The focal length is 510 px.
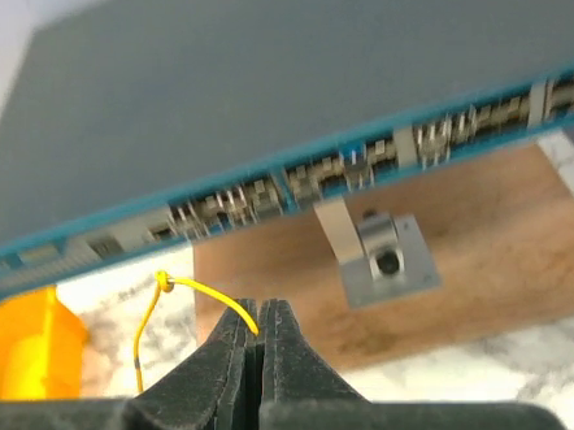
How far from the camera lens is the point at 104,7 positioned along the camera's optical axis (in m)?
0.462

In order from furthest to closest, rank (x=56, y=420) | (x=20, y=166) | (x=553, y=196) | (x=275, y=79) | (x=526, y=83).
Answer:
(x=553, y=196) > (x=20, y=166) > (x=275, y=79) > (x=526, y=83) > (x=56, y=420)

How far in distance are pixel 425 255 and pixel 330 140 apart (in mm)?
329

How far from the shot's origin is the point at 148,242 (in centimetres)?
29.8

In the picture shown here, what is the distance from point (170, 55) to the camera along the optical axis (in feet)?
1.199

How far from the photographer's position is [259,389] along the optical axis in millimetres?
88

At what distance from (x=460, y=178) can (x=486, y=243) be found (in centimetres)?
9.9

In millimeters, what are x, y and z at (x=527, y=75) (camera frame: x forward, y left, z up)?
(245, -114, 66)

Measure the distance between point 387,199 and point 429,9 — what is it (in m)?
0.334

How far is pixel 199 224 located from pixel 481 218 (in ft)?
1.269

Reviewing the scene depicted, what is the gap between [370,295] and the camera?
1.762ft

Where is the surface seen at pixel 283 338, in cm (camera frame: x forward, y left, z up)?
(10.8, 0.1, -2.6)

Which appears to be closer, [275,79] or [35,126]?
[275,79]

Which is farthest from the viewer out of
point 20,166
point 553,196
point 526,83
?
point 553,196

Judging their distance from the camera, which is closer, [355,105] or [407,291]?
[355,105]

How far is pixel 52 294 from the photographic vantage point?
0.561m

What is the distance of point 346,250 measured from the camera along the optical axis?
0.507m

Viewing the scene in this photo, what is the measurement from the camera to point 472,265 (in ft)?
1.748

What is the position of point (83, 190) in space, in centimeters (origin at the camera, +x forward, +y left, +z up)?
(29.6, 11.8, 1.4)

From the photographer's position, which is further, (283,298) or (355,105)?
(283,298)

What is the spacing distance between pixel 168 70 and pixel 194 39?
0.113 ft

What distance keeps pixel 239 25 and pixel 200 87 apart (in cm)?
6.6

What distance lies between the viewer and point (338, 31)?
315mm
